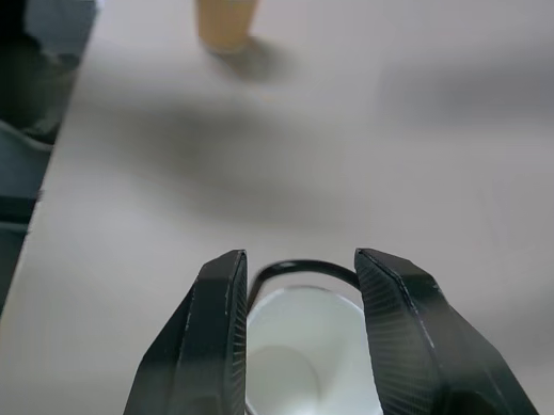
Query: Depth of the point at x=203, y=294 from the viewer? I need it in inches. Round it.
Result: From where the picture was taken, the point at x=203, y=294 is about 3 in away.
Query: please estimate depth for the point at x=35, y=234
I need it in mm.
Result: The point at x=35, y=234 appears at a camera distance of 294 mm.
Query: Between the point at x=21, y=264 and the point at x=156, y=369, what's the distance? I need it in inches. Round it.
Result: The distance separating the point at x=21, y=264 and the point at x=156, y=369 is roughly 11 in.
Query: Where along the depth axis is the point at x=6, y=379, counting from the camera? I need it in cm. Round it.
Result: Along the camera's viewing axis, the point at x=6, y=379 is 24 cm out.
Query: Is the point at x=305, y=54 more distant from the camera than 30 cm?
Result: Yes.
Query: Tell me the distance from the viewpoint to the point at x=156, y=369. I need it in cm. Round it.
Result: The z-distance from the camera to the point at x=156, y=369 is 6 cm.
